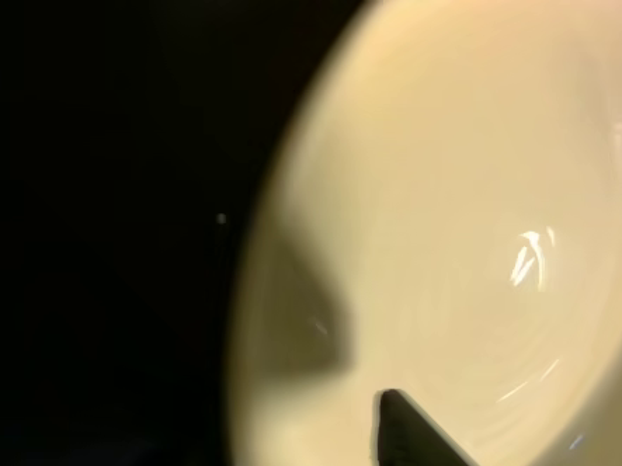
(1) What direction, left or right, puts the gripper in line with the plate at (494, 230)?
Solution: right
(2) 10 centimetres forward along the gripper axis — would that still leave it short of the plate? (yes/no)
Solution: no
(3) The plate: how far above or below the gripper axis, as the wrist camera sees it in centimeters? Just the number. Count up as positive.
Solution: +2.3
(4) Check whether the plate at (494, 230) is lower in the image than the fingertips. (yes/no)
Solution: no
